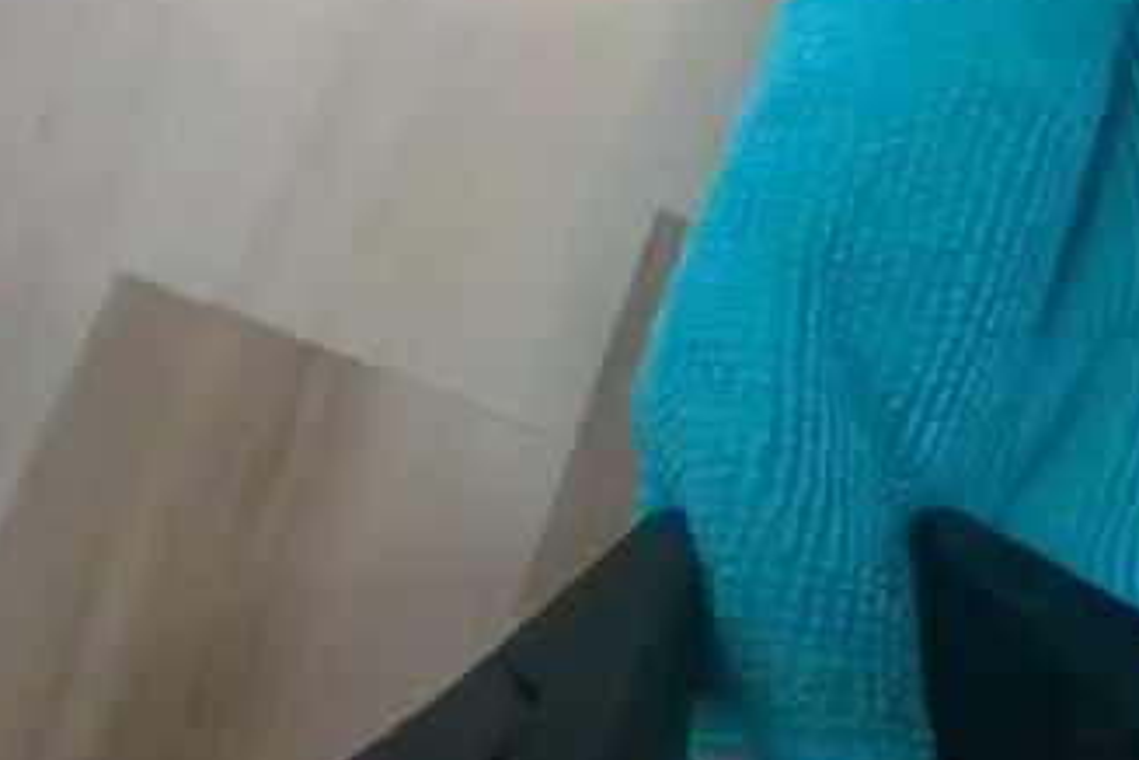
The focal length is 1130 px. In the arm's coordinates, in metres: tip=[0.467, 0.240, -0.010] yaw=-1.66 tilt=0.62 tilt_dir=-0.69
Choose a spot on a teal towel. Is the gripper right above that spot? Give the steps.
Teal towel: pixel (788, 510)
Where the gripper would land: (798, 549)
Gap right in the image ~ -0.007 m
Gap up in the image ~ 0.004 m
Image right, in the arm's axes = (cos(yaw), sin(yaw)) = (cos(-1.66), sin(-1.66)) = (-0.089, -0.996)
Image up, in the arm's axes = (-sin(yaw), cos(yaw)) = (0.996, -0.089)
Move = gap right * image right + gap up * image up = -0.007 * (-0.089, -0.996) + 0.004 * (0.996, -0.089) = (0.005, 0.007) m
Target = tip + move = (0.467, 0.240) + (0.005, 0.007) = (0.472, 0.247) m
Length of the move = sqrt(0.005**2 + 0.007**2) = 0.009 m
Lined up (within 0.02 m)? 0.009 < 0.02, so yes
